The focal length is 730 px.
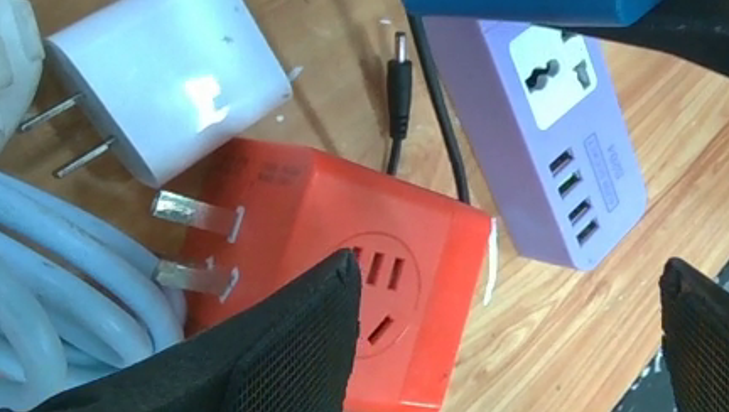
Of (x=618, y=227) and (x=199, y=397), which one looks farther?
(x=618, y=227)

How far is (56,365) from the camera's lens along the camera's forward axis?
0.513 ft

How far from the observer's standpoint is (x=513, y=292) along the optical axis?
0.947ft

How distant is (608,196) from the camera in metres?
0.266

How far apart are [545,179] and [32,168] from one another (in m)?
0.151

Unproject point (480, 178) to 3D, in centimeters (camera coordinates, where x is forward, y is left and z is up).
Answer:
(27.3, -4.4, 1.0)

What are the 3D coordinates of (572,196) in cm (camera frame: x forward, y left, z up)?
(25.6, -7.5, 0.3)

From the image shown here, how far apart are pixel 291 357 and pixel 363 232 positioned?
0.244ft

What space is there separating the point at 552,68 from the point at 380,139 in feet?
0.209

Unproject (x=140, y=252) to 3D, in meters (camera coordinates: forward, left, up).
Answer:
(0.179, 0.049, -0.010)

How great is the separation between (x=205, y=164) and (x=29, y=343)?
0.242 feet

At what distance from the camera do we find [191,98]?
7.32 inches

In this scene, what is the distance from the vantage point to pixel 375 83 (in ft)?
0.799

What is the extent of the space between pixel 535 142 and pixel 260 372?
16.9 cm

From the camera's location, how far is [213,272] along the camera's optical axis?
0.185 metres

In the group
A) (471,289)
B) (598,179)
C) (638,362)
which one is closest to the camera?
(471,289)

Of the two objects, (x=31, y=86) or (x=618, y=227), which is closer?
(x=31, y=86)

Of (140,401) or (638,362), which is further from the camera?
(638,362)

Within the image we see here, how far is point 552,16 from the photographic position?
146 millimetres

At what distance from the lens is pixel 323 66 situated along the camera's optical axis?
233mm

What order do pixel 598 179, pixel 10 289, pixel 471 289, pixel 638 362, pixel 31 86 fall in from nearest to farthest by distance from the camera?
pixel 10 289
pixel 31 86
pixel 471 289
pixel 598 179
pixel 638 362

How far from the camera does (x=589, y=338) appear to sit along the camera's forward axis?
31.7 cm

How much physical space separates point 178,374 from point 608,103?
0.691 ft
